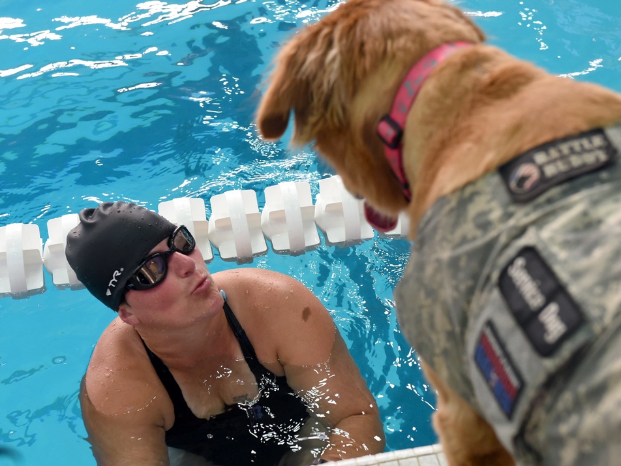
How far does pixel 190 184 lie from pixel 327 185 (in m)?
1.41

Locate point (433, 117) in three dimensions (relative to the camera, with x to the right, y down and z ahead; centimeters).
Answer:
(28, -26, 135)

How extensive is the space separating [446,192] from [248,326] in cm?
178

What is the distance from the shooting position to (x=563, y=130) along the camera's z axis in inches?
44.3

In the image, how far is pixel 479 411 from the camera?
134 cm

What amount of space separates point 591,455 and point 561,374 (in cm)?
13

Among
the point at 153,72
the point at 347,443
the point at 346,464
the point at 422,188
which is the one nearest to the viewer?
the point at 422,188

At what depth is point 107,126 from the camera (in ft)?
17.4

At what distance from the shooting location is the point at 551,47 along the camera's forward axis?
556cm

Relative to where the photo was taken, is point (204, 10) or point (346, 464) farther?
point (204, 10)

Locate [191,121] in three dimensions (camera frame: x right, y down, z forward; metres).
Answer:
(-1.07, -1.00, 5.30)

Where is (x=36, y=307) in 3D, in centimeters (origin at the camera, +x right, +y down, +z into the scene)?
(-192, 52, 413)

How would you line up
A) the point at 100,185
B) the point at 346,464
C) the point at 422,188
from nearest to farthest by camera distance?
the point at 422,188 → the point at 346,464 → the point at 100,185

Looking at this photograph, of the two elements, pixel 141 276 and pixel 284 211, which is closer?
pixel 141 276

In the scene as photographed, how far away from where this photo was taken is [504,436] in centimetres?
112

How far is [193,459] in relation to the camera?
9.01 ft

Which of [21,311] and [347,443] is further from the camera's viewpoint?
[21,311]

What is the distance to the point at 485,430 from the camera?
1.40m

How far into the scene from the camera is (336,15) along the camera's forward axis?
1536 millimetres

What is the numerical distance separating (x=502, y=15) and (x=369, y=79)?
17.0 feet

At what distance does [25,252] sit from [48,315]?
2.01 ft

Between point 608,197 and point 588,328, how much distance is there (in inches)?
9.5

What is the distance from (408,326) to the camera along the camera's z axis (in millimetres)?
1392
